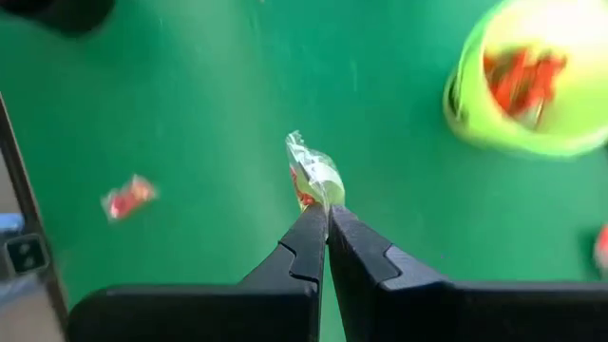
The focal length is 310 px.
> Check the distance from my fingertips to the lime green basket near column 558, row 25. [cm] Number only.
35.6
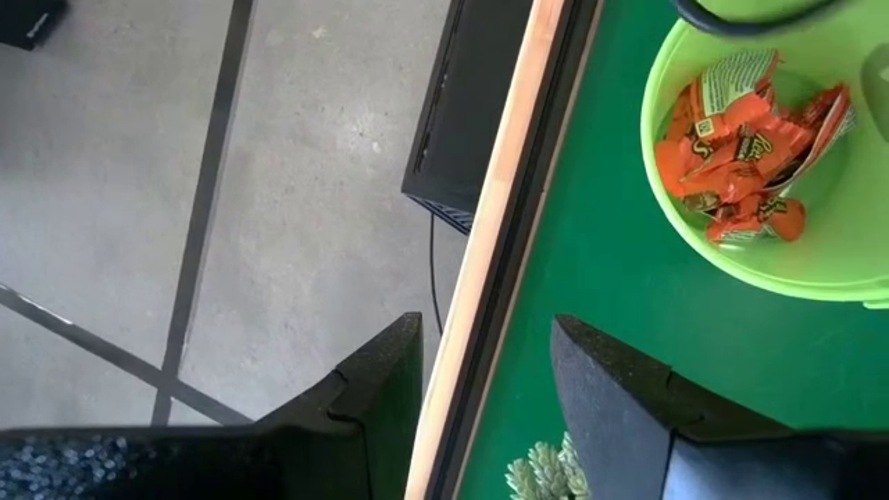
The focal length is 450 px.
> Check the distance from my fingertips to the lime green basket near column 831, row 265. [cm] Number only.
19.5
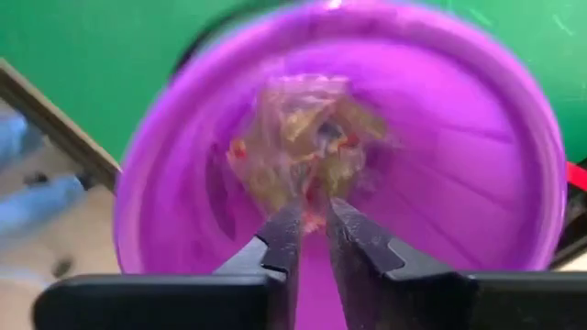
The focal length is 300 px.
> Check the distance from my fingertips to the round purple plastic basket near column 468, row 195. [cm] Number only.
8.5
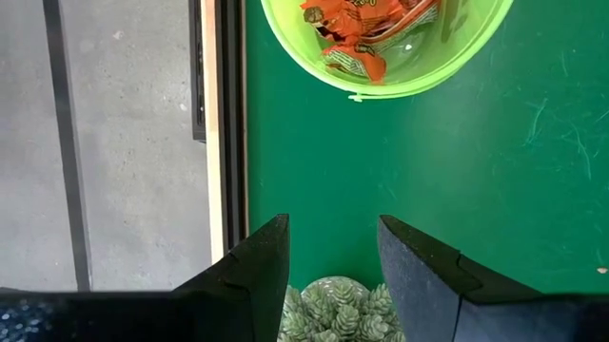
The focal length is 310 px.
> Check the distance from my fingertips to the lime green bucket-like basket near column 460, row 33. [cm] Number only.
18.3
